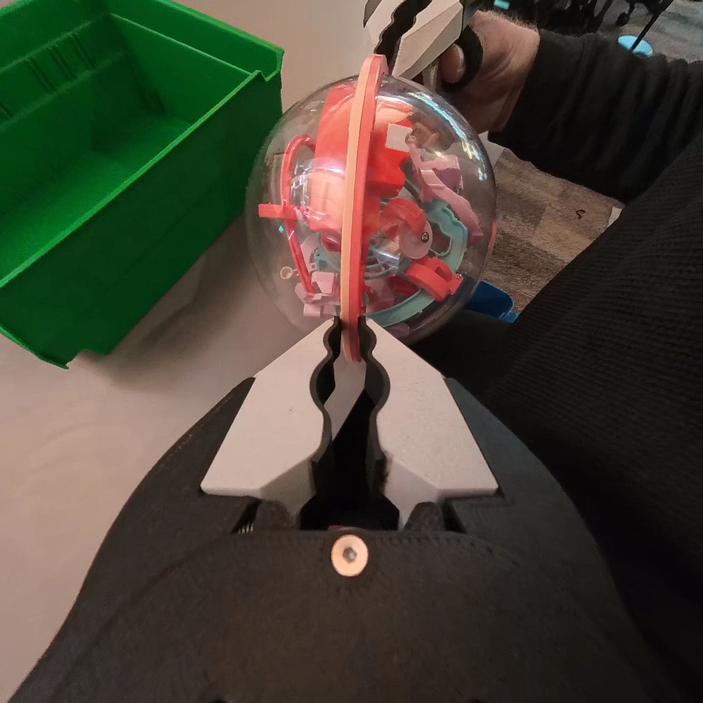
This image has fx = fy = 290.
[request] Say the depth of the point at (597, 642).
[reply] roughly 41 mm
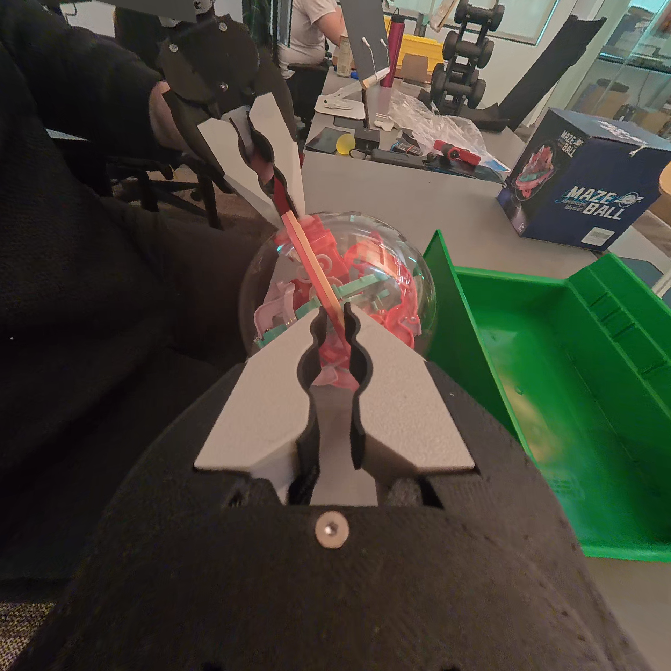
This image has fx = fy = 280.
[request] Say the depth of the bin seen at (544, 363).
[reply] roughly 338 mm
